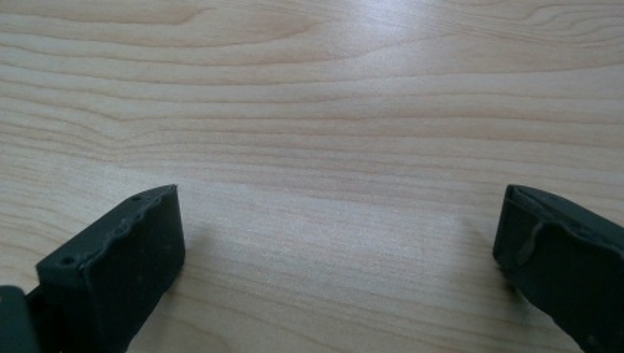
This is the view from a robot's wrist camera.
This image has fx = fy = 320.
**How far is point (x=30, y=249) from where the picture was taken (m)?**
0.096 m, roughly.

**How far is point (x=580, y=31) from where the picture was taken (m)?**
0.131 m, roughly.

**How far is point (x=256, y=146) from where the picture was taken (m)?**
0.112 m, roughly.

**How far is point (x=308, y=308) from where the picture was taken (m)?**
0.087 m, roughly.

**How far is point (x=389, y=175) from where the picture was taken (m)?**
0.106 m, roughly.

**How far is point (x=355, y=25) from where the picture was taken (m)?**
0.133 m, roughly.

